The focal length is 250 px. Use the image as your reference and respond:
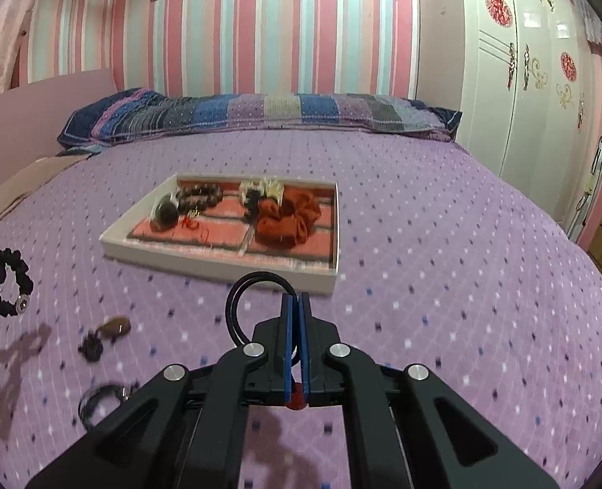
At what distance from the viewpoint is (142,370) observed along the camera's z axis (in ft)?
0.57

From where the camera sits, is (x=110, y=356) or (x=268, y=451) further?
(x=110, y=356)

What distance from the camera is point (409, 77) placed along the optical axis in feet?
4.51

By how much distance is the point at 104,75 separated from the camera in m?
1.14

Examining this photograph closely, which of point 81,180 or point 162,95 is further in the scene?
point 162,95

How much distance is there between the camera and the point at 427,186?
0.55 metres

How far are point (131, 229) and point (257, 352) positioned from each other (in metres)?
0.39

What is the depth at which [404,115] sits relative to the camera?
1.08 m

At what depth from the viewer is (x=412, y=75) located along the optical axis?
1.36m

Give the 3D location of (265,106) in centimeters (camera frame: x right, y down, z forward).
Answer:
(-15.3, -61.0, 99.8)

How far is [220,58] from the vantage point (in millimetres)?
1312

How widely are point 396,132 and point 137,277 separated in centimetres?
116.6

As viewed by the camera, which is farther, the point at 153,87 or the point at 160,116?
the point at 153,87

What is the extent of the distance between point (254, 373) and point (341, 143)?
0.88 metres

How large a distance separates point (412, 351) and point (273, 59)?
176.3cm

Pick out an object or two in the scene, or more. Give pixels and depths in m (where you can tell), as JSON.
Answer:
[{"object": "black cord bracelet", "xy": [96, 397]}, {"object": "white jewelry tray", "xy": [226, 264], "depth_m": 0.264}, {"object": "red scrunchie", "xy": [287, 220], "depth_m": 0.331}, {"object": "dark tassel", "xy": [91, 347], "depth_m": 0.167}, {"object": "black hair tie", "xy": [247, 301]}]

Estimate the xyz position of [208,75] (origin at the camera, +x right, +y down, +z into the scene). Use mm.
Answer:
(-628, -1170, 1379)

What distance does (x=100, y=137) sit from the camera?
962mm
